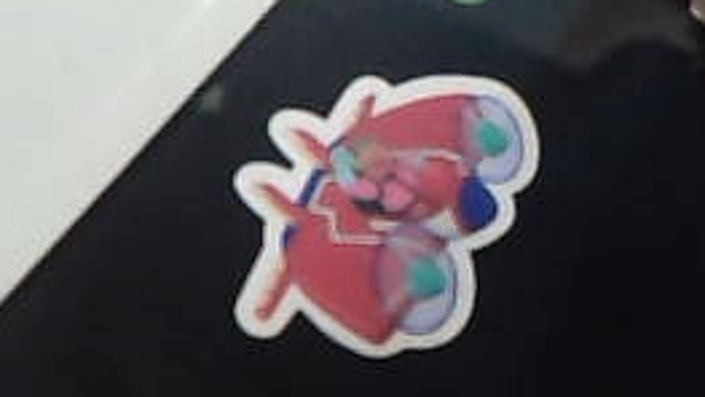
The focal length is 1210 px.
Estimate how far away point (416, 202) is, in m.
0.15
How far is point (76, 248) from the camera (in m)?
0.14
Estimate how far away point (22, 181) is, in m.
0.17
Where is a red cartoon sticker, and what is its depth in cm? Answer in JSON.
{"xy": [400, 181], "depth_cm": 15.1}
